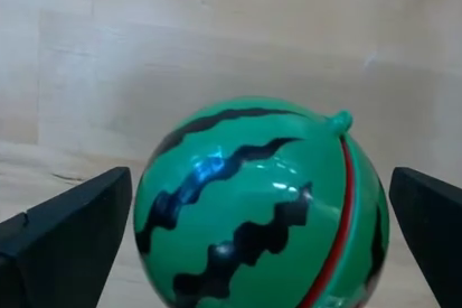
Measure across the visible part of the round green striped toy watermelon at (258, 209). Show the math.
Actual size ~ 6.3 cm
Edges: (134, 209), (387, 209)
Apparent size = 387 - 134 = 253 px
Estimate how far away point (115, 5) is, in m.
0.114
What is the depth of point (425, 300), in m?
0.136
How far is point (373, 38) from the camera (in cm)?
11.4
